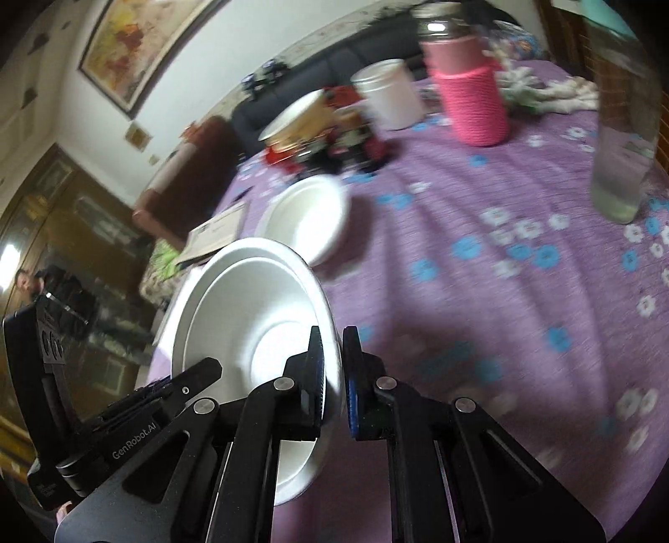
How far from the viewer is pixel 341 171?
391mm

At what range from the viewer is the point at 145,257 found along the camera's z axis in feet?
8.796

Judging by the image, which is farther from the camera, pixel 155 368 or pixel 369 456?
pixel 155 368

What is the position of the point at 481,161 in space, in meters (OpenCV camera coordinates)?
(0.175, -0.130, 0.243)

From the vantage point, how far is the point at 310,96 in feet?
1.440

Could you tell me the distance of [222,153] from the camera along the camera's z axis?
4.991ft

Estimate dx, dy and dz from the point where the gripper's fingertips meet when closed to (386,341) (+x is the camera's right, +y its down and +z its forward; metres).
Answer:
(0.046, 0.022, 0.084)

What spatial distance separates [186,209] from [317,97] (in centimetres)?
123.3

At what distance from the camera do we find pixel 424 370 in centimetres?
18.3

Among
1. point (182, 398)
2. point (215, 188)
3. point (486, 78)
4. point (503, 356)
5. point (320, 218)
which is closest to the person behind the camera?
point (182, 398)

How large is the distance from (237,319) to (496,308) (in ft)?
0.657

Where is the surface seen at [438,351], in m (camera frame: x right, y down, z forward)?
(0.085, 0.061, 0.185)

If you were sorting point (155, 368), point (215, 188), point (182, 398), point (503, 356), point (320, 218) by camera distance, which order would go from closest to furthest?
point (182, 398) → point (503, 356) → point (320, 218) → point (155, 368) → point (215, 188)

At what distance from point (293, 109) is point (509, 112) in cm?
41.7

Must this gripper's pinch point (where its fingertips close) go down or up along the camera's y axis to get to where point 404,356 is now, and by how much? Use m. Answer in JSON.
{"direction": "down", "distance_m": 0.032}

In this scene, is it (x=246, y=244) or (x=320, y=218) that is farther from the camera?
(x=320, y=218)

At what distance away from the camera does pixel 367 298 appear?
0.809ft

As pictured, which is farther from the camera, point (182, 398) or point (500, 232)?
point (500, 232)

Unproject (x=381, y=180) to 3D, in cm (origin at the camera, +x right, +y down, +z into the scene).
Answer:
(6.7, -12.3, 32.4)

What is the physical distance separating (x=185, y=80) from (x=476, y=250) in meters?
2.102

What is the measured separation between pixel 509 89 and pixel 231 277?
1.423ft

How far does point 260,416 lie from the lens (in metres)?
0.065

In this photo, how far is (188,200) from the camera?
1315 millimetres

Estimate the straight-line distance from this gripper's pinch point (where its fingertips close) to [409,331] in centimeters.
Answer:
10.1

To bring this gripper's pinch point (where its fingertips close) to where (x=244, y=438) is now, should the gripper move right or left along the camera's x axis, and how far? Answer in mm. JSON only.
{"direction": "left", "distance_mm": 24}

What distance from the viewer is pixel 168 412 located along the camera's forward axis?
4.09 inches

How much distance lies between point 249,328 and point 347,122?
27.9cm
